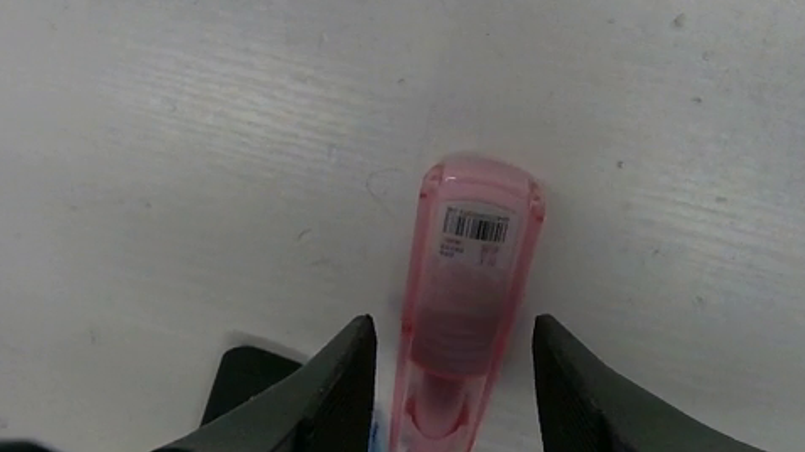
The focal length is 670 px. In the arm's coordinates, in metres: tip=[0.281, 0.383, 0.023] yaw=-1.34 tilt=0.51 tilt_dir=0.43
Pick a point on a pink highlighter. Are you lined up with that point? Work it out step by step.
Pink highlighter: pixel (480, 204)
Going straight down, the gripper lands at: (456, 316)
Offset right in the picture ≈ 0.005 m
Offset up in the picture ≈ 0.027 m
Picture right, in the arm's axes = (cos(yaw), sin(yaw)) = (cos(-1.34), sin(-1.34)) = (0.229, -0.973)
Picture up, in the arm's axes = (-sin(yaw), cos(yaw)) = (0.973, 0.229)
Move = offset right × picture right + offset up × picture up = 0.005 × (0.229, -0.973) + 0.027 × (0.973, 0.229) = (0.027, 0.001) m
Target = tip + move = (0.281, 0.383) + (0.027, 0.001) = (0.308, 0.384) m
Length of the move = √(0.027² + 0.001²) = 0.027 m
Lined up (within 0.02 m)? 0.027 ≥ 0.02, so no
